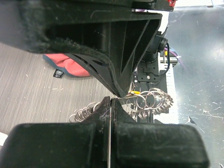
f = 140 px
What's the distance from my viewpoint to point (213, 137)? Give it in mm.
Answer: Roughly 365 millimetres.
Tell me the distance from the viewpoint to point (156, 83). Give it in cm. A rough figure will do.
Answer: Roughly 44 centimetres.
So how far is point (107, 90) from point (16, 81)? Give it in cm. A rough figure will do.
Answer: Roughly 35 centimetres.
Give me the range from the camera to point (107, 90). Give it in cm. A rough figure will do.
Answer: Roughly 45 centimetres.
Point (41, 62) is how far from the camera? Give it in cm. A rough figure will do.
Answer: Roughly 53 centimetres.
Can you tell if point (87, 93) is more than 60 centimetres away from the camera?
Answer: Nope.
